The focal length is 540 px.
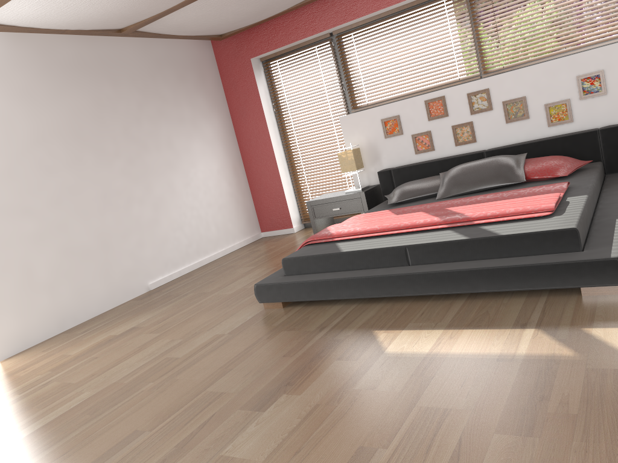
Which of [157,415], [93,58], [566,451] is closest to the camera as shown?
[566,451]

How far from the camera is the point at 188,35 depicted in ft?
18.1

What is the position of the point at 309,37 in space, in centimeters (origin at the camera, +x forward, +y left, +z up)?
(575, -1, 209)

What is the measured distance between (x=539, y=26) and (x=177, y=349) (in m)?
4.15

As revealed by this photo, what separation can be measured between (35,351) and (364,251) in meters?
2.65

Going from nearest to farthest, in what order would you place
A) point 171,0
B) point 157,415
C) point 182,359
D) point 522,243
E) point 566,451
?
point 566,451 < point 157,415 < point 522,243 < point 182,359 < point 171,0

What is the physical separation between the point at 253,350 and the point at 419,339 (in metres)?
0.94

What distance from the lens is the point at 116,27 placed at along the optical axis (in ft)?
15.3

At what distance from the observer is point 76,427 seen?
254 centimetres

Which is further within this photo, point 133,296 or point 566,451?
point 133,296

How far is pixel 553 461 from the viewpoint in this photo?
1524mm

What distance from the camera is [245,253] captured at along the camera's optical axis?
5.96 m

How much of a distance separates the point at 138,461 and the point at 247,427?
1.44ft

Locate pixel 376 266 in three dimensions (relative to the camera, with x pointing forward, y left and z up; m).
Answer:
(3.29, -0.41, -0.21)

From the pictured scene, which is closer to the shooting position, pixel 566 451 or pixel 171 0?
pixel 566 451

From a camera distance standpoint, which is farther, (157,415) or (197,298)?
(197,298)

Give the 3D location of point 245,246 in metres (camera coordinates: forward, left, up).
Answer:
(6.39, 0.76, -0.18)

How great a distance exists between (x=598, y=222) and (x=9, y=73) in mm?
4439

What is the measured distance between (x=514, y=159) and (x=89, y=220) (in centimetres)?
367

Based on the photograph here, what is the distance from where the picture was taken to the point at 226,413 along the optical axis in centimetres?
230

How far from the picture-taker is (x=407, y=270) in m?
3.07

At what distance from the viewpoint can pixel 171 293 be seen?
4884 millimetres

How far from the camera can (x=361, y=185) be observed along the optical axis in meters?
5.78
